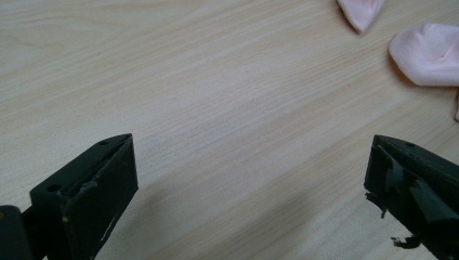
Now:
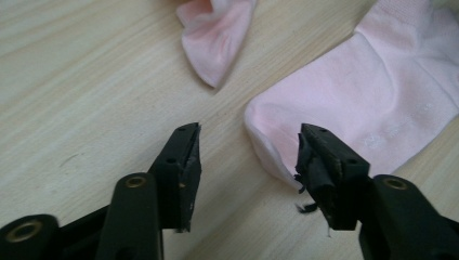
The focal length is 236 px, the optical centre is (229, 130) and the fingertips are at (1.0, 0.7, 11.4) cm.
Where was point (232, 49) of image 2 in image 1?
[379, 6]
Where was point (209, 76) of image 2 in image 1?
[360, 22]
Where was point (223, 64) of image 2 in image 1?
[372, 15]
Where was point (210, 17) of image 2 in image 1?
out of view
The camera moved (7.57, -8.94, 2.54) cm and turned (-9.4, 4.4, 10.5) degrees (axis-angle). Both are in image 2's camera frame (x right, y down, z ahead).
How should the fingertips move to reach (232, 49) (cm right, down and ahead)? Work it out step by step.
Same point in image 1: (379, 6)
Lens distortion: small
Without the rotation = (379, 6) rotated by (9.4, -4.4, -10.5) degrees = (340, -68)
Disparity in y = -68 − 49 = -117 px
Pixels from centre = -68 − 130 = -198 px
Depth = (focal length × move down − pixels from centre × move ahead) / disparity = (236 × (-8.94) − (-198) × 2.54) / (-117) = (-2109.84 − (-502.92)) / (-117) = -1606.92 / (-117) = 13.7 cm
Right of the camera = (x − centre x) × depth / focal length = (232 − 229) × 13.7 / 236 = 0.2 cm
Down from the camera = (y − centre y) × depth / focal length = (49 − 130) × 13.7 / 236 = -4.7 cm
From the fingertips = (right, down, depth) − fingertips = (0.2, -4.7, 13.7) − (1.0, 0.7, 11.4) = (-0.8, -5.4, 2.3) cm
Between the fingers? no
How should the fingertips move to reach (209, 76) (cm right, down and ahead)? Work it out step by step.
Same point in image 1: (360, 22)
Lens distortion: small
Without the rotation = (360, 22) rotated by (9.4, -4.4, -10.5) degrees = (323, -47)
Disparity in y = -47 − 76 = -123 px
Pixels from centre = -47 − 130 = -177 px
Depth = (focal length × move down − pixels from centre × move ahead) / disparity = (236 × (-8.94) − (-177) × 2.54) / (-123) = (-2109.84 − (-449.58)) / (-123) = -1660.26 / (-123) = 13.5 cm
Right of the camera = (x − centre x) × depth / focal length = (209 − 229) × 13.5 / 236 = -1.1 cm
Down from the camera = (y − centre y) × depth / focal length = (76 − 130) × 13.5 / 236 = -3.1 cm
From the fingertips = (right, down, depth) − fingertips = (-1.1, -3.1, 13.5) − (1.0, 0.7, 11.4) = (-2.1, -3.8, 2.1) cm
Between the fingers? no
